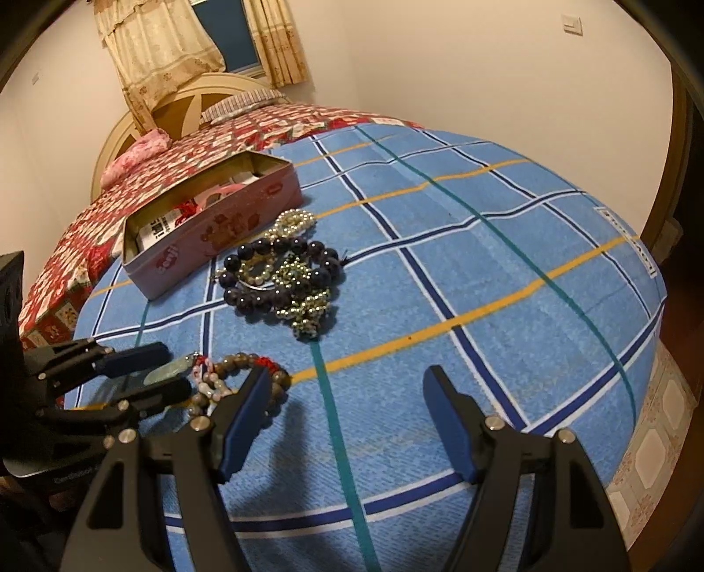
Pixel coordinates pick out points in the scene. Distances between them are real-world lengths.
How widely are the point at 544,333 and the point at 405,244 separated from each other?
0.382ft

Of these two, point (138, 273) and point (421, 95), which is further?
point (421, 95)

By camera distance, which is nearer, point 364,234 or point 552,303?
point 552,303

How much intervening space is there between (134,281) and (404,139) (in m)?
0.38

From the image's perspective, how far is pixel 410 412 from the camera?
115 millimetres

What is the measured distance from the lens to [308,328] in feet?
0.49

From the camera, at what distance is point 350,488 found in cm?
9.3

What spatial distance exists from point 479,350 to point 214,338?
16.7cm

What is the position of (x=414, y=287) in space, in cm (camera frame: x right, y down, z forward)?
(4.5, -0.8, 16.6)

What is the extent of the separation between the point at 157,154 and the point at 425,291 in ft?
6.56

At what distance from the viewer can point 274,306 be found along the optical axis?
0.17m

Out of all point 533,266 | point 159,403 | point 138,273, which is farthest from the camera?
point 138,273

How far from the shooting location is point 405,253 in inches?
7.39

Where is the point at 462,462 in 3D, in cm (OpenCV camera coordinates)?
(3.6, 4.9, 6.5)

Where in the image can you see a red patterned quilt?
[175,154]

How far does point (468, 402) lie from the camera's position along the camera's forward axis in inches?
3.24

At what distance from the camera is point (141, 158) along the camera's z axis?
4.091 feet

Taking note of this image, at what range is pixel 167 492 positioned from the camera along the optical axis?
96 mm
